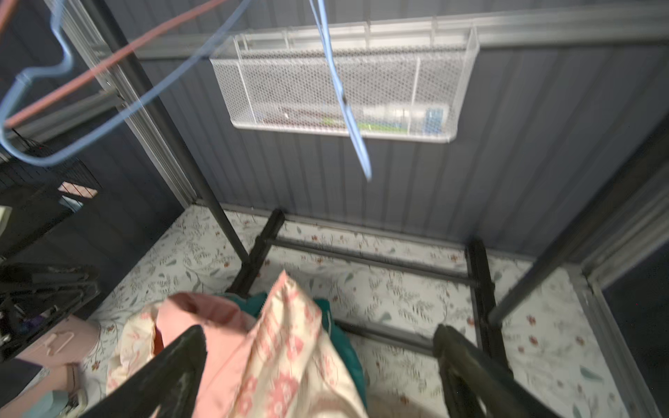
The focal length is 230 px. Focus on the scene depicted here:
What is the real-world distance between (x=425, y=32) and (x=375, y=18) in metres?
0.083

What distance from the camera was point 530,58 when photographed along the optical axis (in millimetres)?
352

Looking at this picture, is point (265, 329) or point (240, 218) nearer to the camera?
point (265, 329)

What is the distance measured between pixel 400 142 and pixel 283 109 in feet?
0.858

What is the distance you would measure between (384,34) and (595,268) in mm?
653

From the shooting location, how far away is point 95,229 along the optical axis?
63.3cm

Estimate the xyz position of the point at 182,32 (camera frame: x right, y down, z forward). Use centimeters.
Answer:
(-30.0, -34.1, 49.5)

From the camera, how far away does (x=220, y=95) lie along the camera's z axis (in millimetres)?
570

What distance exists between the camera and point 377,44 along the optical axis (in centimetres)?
38.3

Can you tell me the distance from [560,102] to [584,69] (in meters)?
0.045

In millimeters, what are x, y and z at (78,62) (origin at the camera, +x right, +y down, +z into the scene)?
(-584, -317, 555)

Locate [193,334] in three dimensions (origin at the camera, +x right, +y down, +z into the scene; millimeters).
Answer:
(-48, 45, 87)

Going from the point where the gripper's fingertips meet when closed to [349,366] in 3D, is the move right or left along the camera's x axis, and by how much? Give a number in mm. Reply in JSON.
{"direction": "right", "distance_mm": 37}

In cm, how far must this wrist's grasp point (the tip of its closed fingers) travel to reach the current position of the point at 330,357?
28.4

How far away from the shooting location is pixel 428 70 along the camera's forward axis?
30.0cm

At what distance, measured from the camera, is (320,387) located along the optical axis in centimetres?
31.6

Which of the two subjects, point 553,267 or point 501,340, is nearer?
point 553,267

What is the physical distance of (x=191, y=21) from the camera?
0.473 meters

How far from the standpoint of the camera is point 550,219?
51.5 centimetres

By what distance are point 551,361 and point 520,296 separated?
0.606 ft

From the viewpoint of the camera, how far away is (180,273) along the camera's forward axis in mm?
654

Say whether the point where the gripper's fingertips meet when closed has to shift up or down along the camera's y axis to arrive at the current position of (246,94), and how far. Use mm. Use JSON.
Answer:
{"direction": "up", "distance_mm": 224}

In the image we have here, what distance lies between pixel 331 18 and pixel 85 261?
809mm

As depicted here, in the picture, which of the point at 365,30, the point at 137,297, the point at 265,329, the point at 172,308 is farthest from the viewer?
the point at 137,297

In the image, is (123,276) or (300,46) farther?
(123,276)

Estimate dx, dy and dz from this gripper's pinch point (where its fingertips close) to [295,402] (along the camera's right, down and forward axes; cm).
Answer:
(-3.6, 17.4, 19.1)

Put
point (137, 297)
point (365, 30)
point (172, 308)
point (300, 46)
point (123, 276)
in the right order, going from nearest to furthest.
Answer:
point (172, 308)
point (365, 30)
point (300, 46)
point (137, 297)
point (123, 276)
